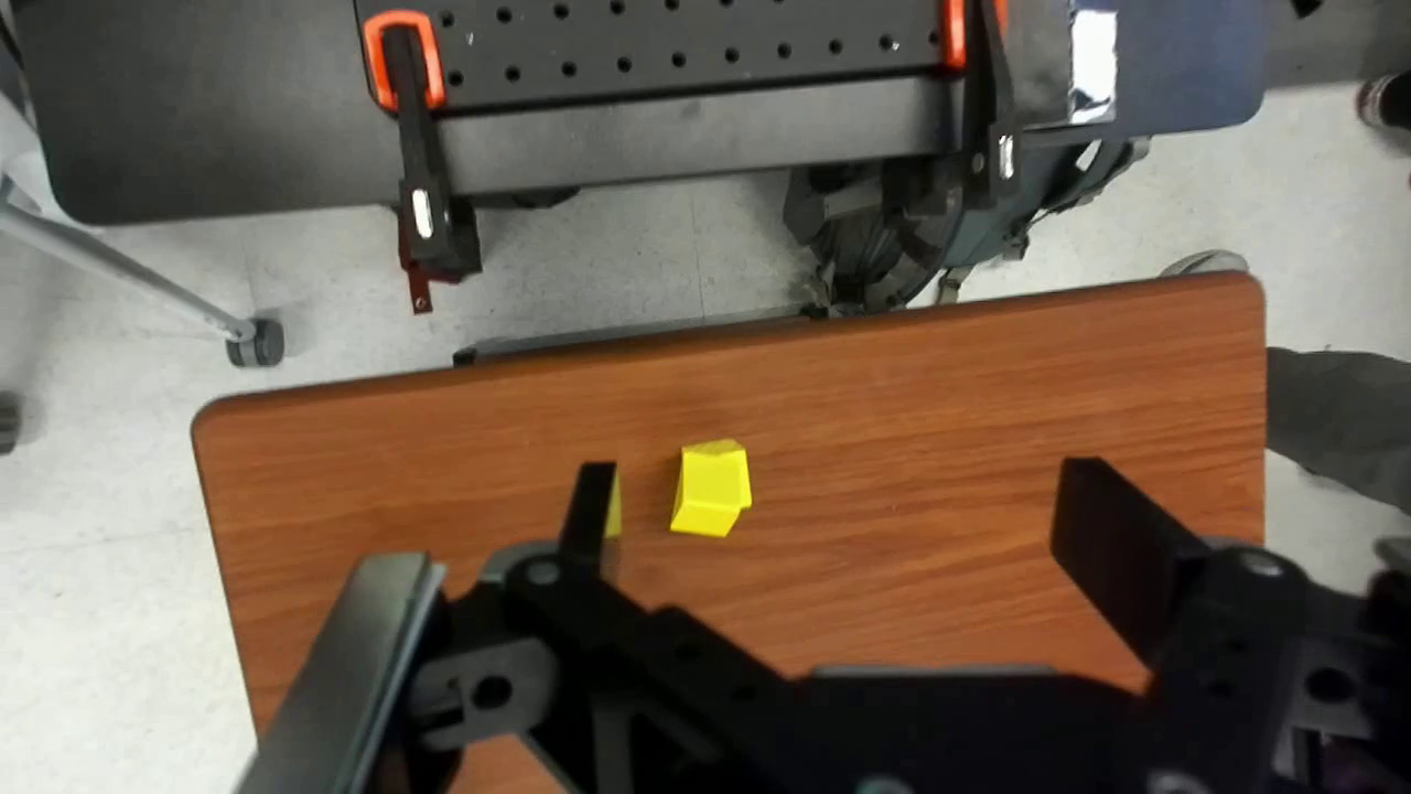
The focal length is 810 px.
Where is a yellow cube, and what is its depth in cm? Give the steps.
Position in the image: (712, 497)
Endpoints: (708, 535), (721, 440)
Size in the image = sqrt((721 - 708)**2 + (535 - 440)**2) = 96 px
Physical size ~ 5.0 cm
Depth = focal length * physical size / size in the image = 810 * 5.0 / 96 = 42.2 cm
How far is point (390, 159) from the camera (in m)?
0.384
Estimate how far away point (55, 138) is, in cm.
36.1
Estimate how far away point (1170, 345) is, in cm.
47.7
